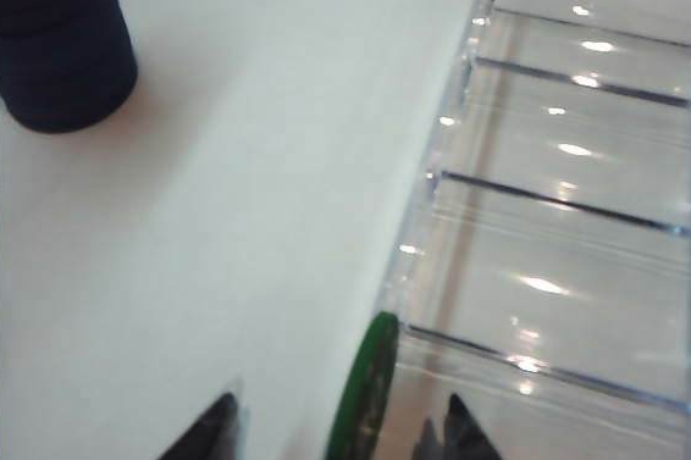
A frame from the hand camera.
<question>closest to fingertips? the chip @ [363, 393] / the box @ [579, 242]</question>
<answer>The chip.</answer>
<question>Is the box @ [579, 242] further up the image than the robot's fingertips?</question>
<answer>Yes.</answer>
